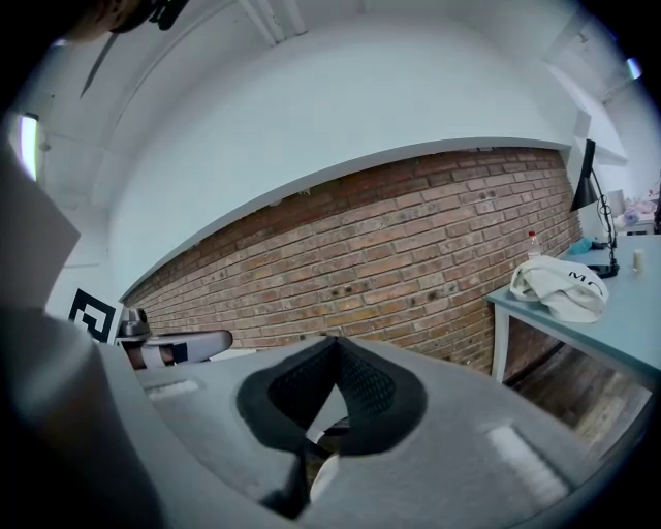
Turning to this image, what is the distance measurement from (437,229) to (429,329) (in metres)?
0.435

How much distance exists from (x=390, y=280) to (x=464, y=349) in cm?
53.6

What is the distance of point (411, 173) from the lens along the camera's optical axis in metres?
0.589

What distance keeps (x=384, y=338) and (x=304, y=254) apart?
51.9cm

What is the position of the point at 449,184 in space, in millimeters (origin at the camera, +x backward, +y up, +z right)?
(-563, 338, 511)

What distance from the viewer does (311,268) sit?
683 mm

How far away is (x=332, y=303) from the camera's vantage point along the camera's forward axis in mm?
674

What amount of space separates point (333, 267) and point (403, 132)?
0.601 meters

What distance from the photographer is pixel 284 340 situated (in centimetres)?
72.4

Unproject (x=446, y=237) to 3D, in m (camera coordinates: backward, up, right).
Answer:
(-0.581, 0.100, 0.477)

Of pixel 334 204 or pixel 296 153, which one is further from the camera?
pixel 334 204

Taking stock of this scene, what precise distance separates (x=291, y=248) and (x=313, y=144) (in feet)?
1.446

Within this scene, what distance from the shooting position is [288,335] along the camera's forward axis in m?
0.718

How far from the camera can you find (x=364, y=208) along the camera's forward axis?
632 millimetres

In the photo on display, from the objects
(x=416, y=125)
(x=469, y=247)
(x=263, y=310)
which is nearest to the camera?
(x=416, y=125)

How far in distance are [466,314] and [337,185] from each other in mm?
827

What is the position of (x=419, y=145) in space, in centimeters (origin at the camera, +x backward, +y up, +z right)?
(-46.3, 43.0, 31.8)

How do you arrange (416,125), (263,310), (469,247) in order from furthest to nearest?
(263,310), (469,247), (416,125)

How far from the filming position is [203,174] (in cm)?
58.6

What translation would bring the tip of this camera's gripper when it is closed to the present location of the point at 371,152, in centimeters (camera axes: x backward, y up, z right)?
(-37.6, 43.5, 13.7)

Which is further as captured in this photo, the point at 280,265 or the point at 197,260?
the point at 197,260

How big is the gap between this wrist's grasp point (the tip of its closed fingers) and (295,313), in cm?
65.4

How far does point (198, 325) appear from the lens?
84.2 cm

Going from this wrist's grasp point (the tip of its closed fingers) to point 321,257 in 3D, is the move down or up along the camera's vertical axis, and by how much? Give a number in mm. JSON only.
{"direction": "up", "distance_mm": 66}

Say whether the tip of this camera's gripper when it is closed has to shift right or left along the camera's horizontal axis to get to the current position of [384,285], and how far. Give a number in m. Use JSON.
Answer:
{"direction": "right", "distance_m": 0.217}

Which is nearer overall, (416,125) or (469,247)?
(416,125)

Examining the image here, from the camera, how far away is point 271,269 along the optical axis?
2.352 feet
